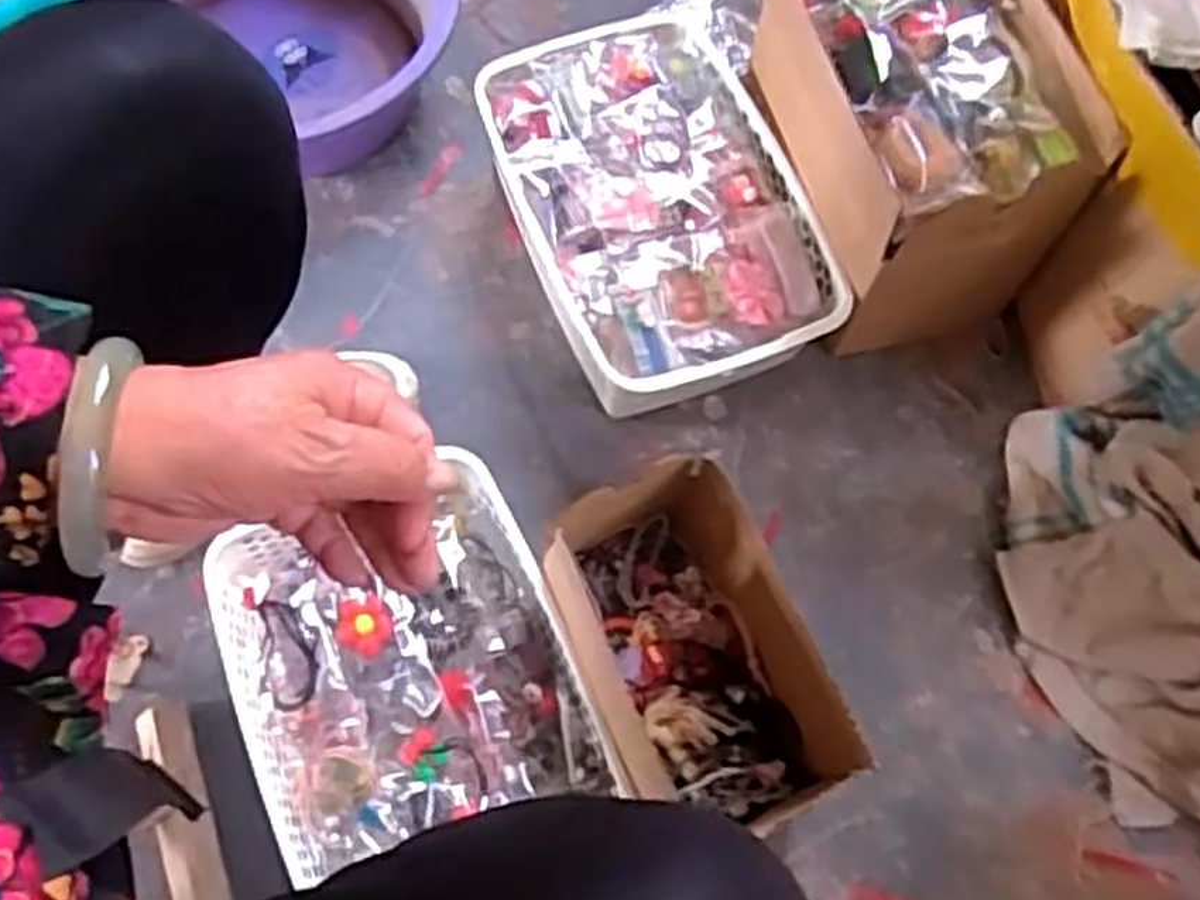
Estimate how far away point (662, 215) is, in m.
0.78
